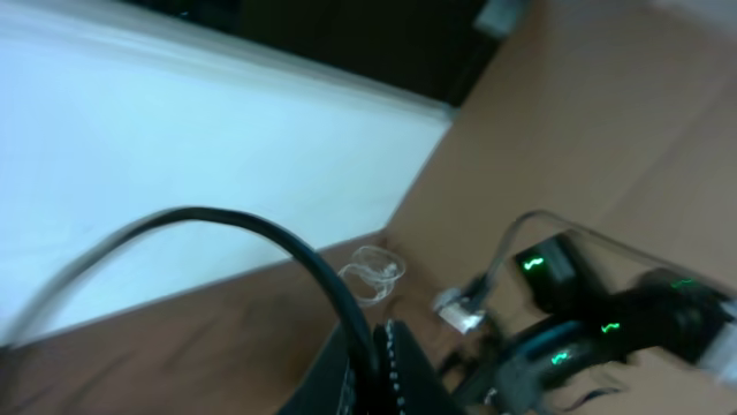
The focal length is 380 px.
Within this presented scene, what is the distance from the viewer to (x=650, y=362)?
78.4 cm

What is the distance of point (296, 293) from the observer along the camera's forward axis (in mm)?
708

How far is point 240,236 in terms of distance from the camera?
607 millimetres

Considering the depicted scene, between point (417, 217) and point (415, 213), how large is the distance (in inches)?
0.45

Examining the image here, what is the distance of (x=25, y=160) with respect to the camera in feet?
1.015

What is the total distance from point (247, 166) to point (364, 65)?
266 mm

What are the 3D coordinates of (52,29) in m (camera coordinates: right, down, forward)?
(-0.233, -0.131, 0.271)

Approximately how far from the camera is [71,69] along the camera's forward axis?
0.294 metres

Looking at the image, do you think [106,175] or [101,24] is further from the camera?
[106,175]

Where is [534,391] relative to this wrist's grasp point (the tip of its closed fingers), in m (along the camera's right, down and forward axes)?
(0.145, 0.127, 0.231)

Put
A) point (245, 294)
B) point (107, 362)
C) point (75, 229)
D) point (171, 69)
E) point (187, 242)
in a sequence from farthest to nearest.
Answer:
point (245, 294) → point (187, 242) → point (107, 362) → point (75, 229) → point (171, 69)

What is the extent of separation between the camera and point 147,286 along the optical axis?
1.697ft

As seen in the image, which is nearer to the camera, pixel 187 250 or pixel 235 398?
pixel 235 398

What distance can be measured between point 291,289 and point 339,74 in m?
0.396

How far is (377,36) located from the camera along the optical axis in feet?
1.995

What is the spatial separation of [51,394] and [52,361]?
4.1 cm

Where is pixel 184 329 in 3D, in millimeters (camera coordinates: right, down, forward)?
(-266, 173, 530)

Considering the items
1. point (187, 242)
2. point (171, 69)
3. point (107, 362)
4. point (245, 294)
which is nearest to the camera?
point (171, 69)

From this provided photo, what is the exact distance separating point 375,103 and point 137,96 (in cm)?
38.8

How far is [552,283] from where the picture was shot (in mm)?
365

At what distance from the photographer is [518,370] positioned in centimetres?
32.6

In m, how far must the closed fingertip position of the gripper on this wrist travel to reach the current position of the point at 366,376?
0.019

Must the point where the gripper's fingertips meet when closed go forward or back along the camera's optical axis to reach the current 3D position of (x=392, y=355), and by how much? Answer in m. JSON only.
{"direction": "back", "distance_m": 0.021}

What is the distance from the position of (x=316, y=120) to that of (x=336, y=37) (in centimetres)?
12.3

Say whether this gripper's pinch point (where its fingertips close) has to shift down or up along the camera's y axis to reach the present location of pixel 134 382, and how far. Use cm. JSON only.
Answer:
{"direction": "down", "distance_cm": 17.4}

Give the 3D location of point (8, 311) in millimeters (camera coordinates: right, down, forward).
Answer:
(-376, 108, 385)

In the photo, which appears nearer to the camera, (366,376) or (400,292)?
(366,376)
